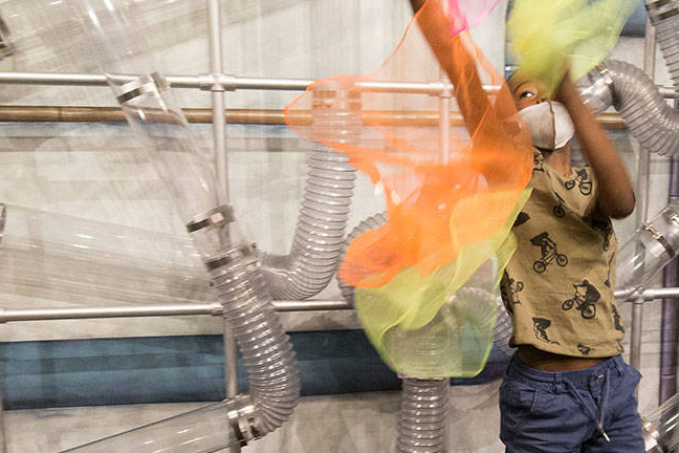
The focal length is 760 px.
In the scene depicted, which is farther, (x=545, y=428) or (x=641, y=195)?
(x=641, y=195)

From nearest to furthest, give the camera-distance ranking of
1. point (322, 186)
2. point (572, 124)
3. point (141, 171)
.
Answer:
1. point (572, 124)
2. point (322, 186)
3. point (141, 171)

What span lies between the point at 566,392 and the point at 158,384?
104cm

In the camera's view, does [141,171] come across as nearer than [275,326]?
No

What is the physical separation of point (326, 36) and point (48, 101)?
688mm

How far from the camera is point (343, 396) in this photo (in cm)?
195

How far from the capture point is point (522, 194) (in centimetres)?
119

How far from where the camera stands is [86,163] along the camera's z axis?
5.81ft

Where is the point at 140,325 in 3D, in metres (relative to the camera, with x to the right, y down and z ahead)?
(-0.49, 0.25, 1.84)

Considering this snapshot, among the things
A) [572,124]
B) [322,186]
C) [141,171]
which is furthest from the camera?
[141,171]

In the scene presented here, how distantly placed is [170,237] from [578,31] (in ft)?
3.15

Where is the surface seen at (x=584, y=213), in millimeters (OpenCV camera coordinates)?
(395, -19, 1249)

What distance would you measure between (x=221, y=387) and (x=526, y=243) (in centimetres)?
94

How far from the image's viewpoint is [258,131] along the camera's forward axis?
71.8 inches

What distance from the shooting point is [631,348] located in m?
1.93

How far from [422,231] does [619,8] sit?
450 millimetres

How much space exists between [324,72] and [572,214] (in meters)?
0.54

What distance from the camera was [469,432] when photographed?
2.02m

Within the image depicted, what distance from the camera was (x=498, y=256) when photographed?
1257 millimetres

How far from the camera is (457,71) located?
118 cm

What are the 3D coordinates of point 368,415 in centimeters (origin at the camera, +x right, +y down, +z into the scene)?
(7, 50, 197)

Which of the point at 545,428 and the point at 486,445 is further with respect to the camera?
the point at 486,445

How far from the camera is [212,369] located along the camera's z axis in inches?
74.5
